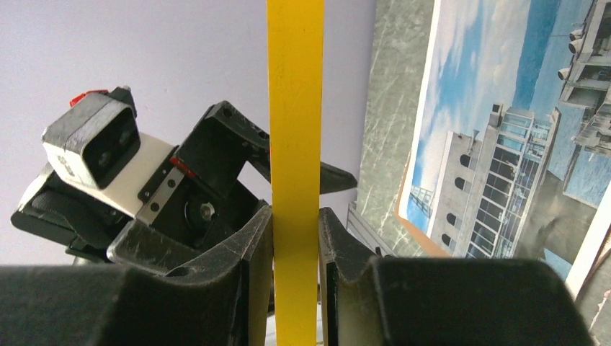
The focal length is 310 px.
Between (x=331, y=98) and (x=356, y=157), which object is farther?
(x=356, y=157)

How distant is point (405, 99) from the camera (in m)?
0.564

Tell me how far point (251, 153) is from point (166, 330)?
0.209m

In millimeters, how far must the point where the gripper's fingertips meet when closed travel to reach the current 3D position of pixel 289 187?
26

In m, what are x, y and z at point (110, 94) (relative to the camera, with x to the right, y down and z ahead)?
(-0.118, -0.046, 0.182)

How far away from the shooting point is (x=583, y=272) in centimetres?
30.7

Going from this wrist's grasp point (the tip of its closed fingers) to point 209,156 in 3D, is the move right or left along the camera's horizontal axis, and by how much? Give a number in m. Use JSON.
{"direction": "left", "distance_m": 0.071}

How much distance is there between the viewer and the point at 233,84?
616 millimetres

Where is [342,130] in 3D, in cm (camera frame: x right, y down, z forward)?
(7.3, -9.5, 72.7)

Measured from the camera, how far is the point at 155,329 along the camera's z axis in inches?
1.64

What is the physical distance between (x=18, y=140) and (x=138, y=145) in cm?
52.4

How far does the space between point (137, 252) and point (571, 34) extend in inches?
16.12

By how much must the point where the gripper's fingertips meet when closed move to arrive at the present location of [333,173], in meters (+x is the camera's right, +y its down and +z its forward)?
(0.023, -0.017, 0.089)

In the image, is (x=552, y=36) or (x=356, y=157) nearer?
(x=552, y=36)

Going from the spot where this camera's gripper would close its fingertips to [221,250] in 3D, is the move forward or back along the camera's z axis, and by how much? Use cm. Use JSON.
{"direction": "back", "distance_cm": 6.0}

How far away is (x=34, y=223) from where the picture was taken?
229mm

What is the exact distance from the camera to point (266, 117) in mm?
660

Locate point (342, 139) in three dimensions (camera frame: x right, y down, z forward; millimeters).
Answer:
(74, -75, 736)

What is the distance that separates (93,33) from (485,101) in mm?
616

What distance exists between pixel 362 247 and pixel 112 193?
16.7 cm

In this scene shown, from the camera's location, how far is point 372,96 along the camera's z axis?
67.5 cm

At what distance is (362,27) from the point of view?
2.129 ft

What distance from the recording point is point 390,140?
0.625 metres

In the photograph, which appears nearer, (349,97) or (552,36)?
(552,36)

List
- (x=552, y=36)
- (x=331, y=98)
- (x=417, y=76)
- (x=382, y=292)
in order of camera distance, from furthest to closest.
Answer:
(x=331, y=98), (x=417, y=76), (x=552, y=36), (x=382, y=292)

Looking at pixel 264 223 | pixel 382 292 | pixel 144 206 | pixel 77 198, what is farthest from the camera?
pixel 77 198

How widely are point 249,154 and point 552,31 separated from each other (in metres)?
0.329
